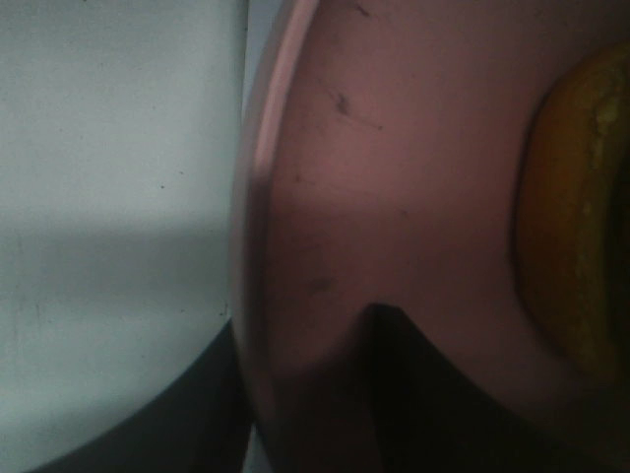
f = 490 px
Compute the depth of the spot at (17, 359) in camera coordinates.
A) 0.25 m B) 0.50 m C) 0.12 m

C

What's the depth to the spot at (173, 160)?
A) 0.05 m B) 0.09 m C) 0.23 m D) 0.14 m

D

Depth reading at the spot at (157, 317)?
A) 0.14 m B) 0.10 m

A

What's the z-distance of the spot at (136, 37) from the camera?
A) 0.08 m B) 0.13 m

B

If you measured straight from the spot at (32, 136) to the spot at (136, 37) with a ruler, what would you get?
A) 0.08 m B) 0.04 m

B

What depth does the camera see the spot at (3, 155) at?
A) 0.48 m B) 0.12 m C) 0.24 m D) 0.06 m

B

